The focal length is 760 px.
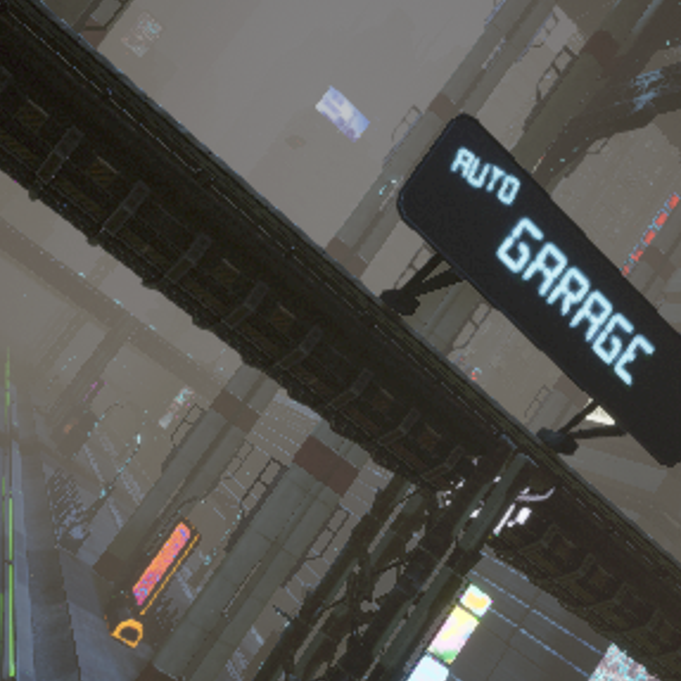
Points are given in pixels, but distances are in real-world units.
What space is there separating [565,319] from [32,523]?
3204cm

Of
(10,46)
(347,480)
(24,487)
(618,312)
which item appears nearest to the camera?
(10,46)

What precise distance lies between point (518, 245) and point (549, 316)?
1.38 metres

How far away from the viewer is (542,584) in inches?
763

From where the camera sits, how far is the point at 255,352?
14.5m

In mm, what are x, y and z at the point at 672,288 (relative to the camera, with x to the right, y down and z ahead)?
(23081, -3461, 55298)

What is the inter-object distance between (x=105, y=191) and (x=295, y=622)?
1097 cm

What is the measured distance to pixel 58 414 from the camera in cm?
6466

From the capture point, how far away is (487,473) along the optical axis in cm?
1653

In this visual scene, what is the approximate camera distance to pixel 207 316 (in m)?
14.1

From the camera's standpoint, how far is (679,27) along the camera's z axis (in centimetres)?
2901

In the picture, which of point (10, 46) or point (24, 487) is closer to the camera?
point (10, 46)

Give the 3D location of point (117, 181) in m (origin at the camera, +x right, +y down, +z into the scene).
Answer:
(-3.75, -2.61, 12.53)

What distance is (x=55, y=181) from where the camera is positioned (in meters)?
12.4

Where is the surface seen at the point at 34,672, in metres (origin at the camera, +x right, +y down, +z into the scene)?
(-9.07, 9.83, 21.36)

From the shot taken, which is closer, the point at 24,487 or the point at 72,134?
the point at 72,134

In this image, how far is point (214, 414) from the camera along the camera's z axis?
34.7 meters

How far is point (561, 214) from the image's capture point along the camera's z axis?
43.6 ft

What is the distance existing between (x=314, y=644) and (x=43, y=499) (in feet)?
90.6

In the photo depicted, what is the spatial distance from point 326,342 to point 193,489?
73.7 ft

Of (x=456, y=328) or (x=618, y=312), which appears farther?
(x=456, y=328)

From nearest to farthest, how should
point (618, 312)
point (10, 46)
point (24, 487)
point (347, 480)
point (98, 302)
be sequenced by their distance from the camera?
point (10, 46) < point (618, 312) < point (347, 480) < point (24, 487) < point (98, 302)

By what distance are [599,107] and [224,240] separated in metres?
18.8
